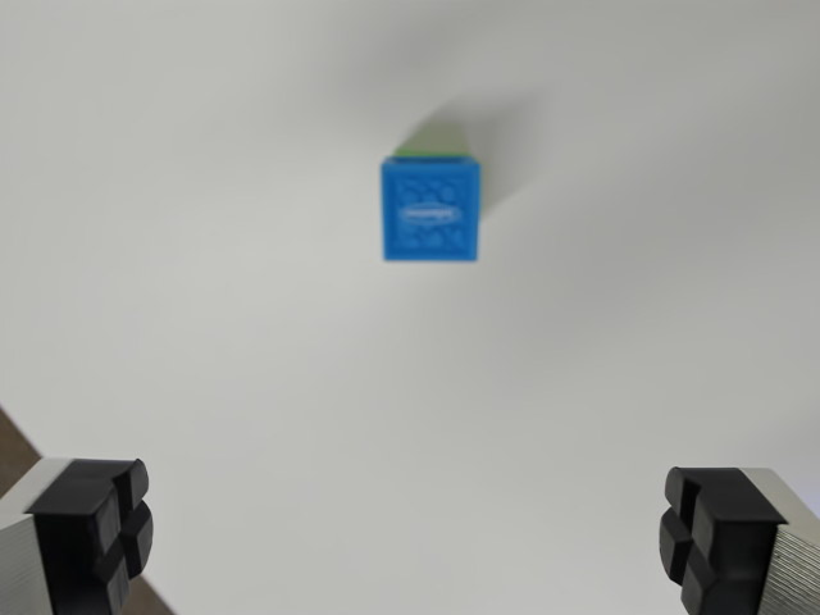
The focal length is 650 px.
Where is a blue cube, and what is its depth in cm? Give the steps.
Pixel: (431, 195)
Edge pixels: (383, 208), (478, 208)
Apparent size = 478 - 383 = 95 px
Real size ≈ 5.3 cm
Depth = focal length · real size / apparent size = 650 · 5.3 / 95 = 36.3 cm
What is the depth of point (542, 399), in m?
0.505
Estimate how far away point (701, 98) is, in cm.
43.4
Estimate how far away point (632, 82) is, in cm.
43.2
